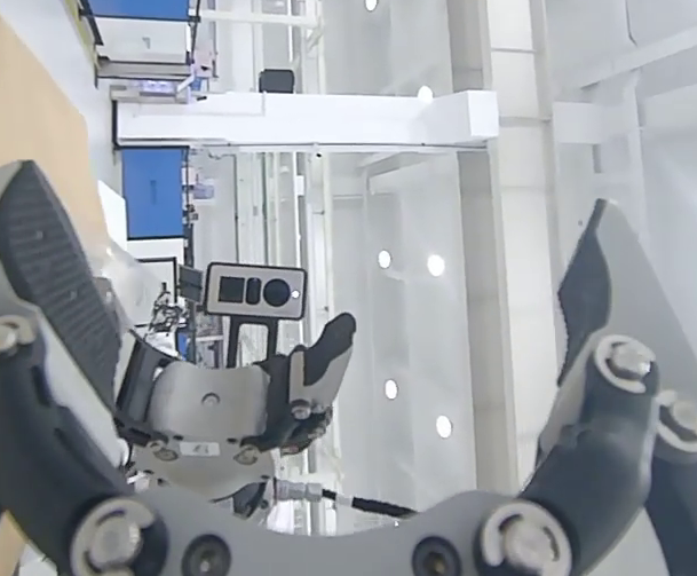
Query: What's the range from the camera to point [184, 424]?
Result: 0.3 m
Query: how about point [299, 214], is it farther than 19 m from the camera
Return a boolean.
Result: false
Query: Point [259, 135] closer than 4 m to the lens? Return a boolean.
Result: false
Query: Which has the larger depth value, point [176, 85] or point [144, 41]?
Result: point [176, 85]
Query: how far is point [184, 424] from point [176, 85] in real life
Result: 7.7 m
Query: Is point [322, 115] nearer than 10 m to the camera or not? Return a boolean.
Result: true
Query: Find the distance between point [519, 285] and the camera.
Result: 7.7 m
